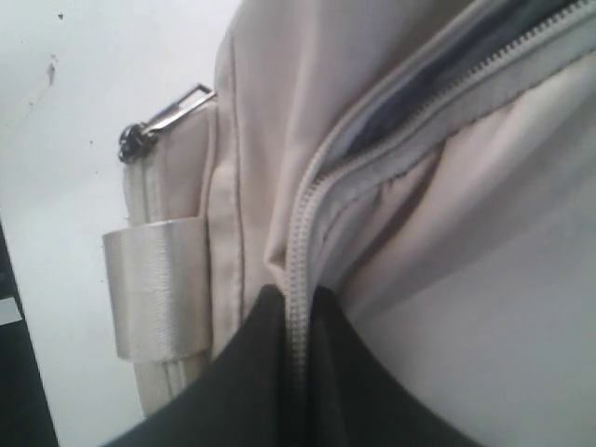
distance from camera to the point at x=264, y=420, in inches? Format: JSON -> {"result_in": 2.5}
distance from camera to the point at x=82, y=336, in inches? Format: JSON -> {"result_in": 10.5}
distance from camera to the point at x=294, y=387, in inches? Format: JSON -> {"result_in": 3.9}
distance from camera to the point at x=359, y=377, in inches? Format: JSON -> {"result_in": 3.1}
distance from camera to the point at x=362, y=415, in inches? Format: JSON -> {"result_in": 2.6}
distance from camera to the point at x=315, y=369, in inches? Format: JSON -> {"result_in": 3.3}
